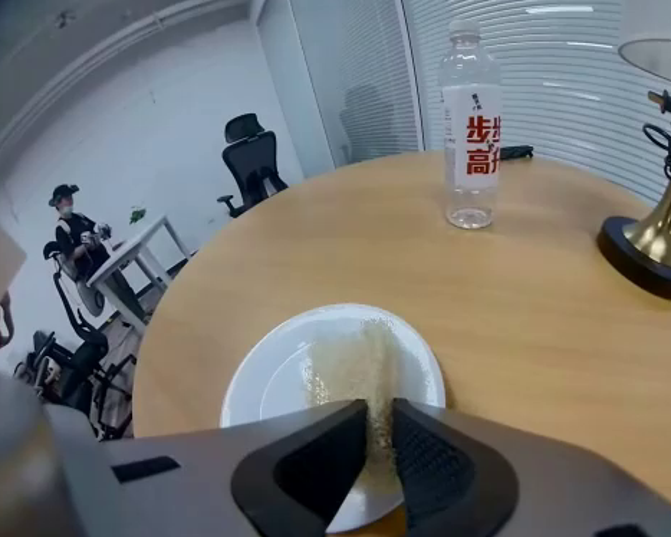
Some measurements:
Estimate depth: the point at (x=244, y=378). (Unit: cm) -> 16 centimeters.
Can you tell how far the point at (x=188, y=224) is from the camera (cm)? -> 258 centimeters.
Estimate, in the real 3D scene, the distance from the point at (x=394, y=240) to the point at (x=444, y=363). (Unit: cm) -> 17 centimeters.
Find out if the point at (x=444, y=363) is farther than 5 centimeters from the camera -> Yes.
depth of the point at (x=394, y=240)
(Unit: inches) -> 10 inches.
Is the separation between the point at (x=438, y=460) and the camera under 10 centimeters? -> Yes.
